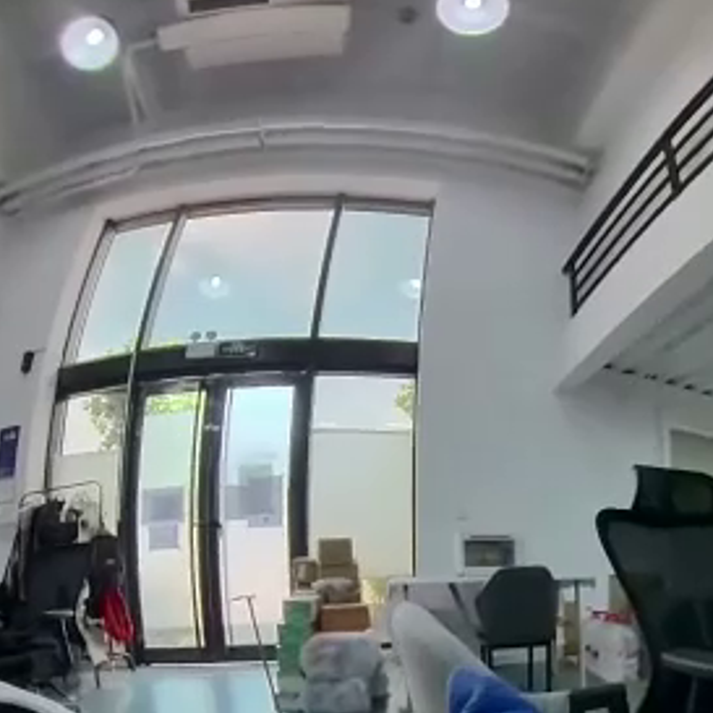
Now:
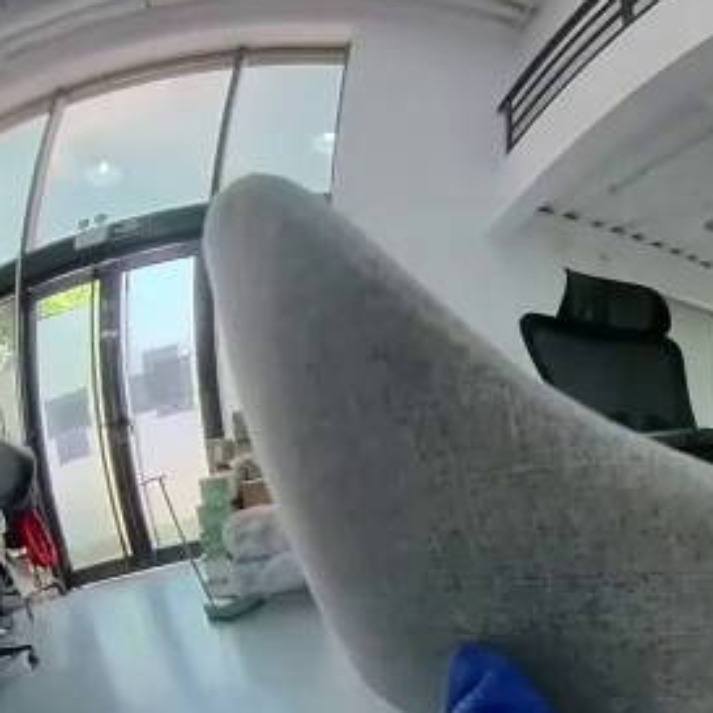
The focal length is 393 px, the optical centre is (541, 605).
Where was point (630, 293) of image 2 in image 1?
[692, 481]
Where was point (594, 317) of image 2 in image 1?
[660, 505]
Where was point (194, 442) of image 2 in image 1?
[279, 558]
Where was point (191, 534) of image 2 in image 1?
[267, 638]
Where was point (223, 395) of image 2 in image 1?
[311, 519]
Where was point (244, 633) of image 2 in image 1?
out of view
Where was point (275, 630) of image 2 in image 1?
out of view
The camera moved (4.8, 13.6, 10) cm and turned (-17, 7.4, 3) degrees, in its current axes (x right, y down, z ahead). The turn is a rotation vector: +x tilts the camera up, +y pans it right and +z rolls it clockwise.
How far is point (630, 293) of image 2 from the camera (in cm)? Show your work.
In image 1: (692, 481)
Lens distortion: too large to triangulate
Depth ≈ 87.2 cm
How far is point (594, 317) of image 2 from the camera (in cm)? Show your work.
In image 1: (660, 505)
Lens distortion: too large to triangulate
Depth ≈ 85.9 cm
